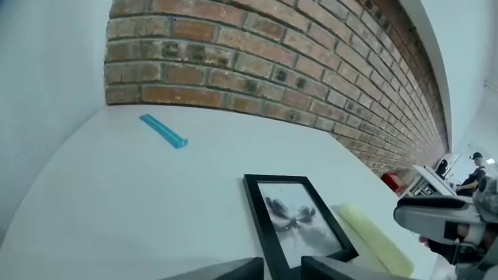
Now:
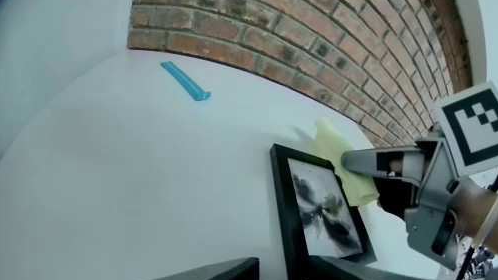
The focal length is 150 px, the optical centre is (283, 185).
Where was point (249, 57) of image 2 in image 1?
[217, 96]
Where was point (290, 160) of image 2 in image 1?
[260, 184]
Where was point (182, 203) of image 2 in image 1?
[179, 236]
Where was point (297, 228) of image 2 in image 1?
[274, 242]
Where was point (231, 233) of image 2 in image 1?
[221, 253]
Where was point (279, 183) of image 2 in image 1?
[253, 207]
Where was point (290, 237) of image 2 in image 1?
[269, 250]
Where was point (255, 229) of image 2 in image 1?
[240, 247]
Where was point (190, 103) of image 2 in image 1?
[170, 151]
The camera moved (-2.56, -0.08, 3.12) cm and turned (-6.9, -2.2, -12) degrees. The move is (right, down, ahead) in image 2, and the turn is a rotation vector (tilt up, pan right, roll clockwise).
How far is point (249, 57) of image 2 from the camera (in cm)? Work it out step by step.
Same point in image 1: (217, 96)
Lens distortion: too large to triangulate
Depth by eye ≈ 32.0 cm
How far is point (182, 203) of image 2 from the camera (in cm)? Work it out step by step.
Same point in image 1: (179, 236)
Lens distortion: too large to triangulate
Depth by eye ≈ 10.3 cm
